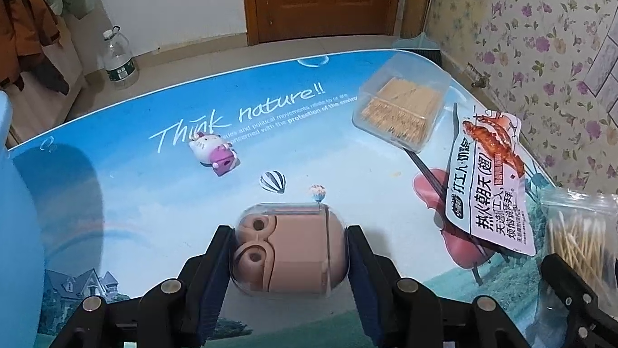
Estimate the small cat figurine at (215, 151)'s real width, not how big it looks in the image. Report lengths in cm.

~2.3 cm

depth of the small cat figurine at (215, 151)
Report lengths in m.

~0.178 m

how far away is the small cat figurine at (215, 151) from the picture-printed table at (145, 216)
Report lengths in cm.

~6.5 cm

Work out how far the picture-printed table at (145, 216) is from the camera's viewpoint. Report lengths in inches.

~6.4 in

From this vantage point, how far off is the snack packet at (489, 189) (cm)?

~16.1 cm

